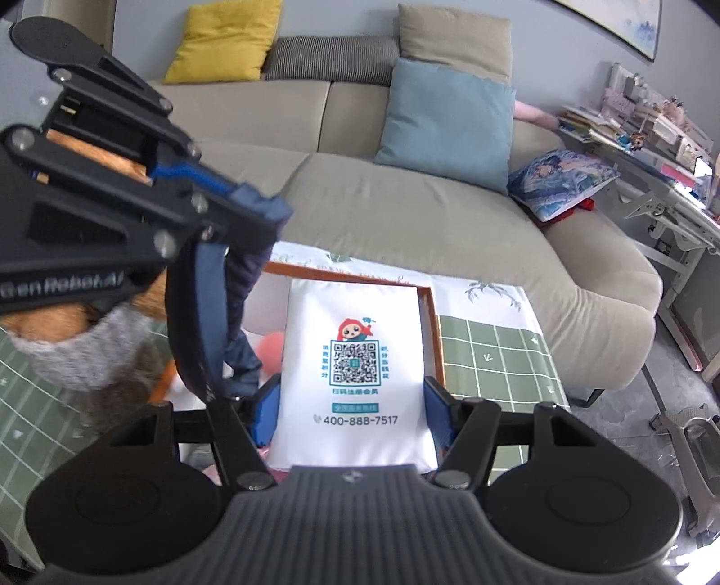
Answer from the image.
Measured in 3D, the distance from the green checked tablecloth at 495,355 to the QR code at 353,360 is 15 in.
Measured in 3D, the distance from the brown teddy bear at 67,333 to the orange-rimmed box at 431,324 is 12 in.
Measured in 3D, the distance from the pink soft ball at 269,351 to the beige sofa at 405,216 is 19 in.
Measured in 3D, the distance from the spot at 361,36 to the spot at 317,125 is 17 in.
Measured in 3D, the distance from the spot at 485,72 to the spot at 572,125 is 16 in.
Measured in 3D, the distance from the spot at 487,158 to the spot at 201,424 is 42 in.
